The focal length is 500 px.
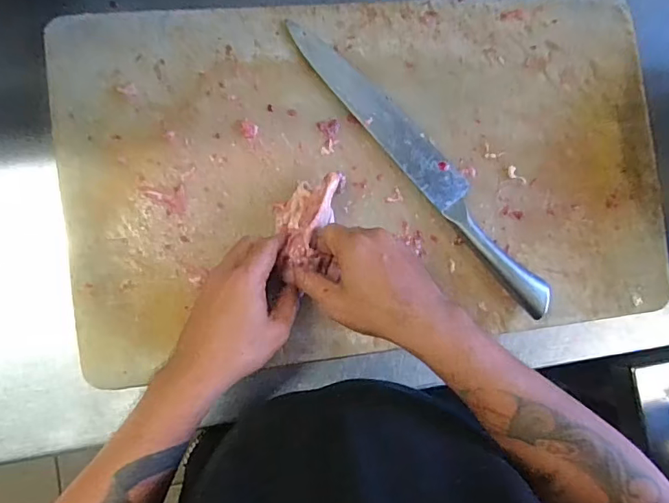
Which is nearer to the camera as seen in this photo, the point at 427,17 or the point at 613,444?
the point at 613,444

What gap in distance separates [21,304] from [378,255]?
13.04 inches

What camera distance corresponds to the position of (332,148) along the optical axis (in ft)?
1.625

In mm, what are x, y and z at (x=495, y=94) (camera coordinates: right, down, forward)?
(168, -161, 522)

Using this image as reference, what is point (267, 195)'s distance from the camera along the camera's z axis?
48.0cm

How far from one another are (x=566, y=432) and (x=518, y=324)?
0.167m

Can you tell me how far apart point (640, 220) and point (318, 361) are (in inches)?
14.63

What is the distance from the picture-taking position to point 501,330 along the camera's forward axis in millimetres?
499

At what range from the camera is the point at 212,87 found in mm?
488

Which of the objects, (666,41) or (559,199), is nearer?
(559,199)

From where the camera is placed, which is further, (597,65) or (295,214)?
(597,65)

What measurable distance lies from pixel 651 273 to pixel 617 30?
26.7cm

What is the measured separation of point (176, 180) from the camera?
1.551ft

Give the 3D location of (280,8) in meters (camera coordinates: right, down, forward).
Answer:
(-0.053, -0.239, 0.510)

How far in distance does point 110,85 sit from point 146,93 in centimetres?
3.2

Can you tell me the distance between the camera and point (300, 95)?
19.58 inches

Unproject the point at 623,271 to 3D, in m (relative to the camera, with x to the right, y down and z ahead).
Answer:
(0.307, 0.023, 0.519)

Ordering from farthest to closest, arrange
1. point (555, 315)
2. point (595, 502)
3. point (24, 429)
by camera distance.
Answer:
point (555, 315) > point (24, 429) > point (595, 502)

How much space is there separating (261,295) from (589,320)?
1.143 feet

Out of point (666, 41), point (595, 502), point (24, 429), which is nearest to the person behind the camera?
point (595, 502)

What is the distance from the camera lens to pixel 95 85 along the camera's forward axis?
0.475 metres

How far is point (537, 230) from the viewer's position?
1.671 ft

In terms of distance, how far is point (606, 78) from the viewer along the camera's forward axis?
0.540 m
